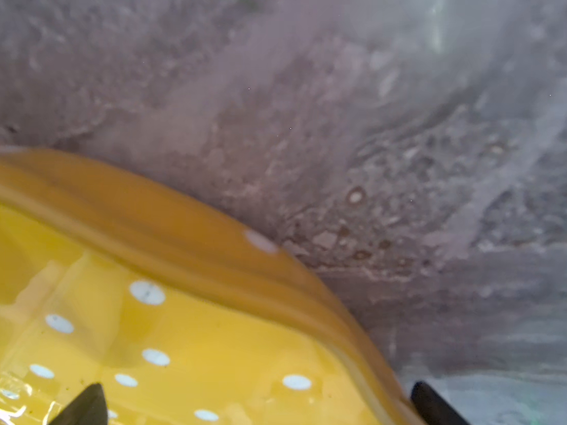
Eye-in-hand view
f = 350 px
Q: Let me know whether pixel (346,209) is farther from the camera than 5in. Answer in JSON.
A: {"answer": false}
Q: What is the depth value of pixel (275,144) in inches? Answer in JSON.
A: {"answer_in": 2.4}
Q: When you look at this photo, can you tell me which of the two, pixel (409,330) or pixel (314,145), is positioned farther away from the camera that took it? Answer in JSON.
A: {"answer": "pixel (409,330)"}
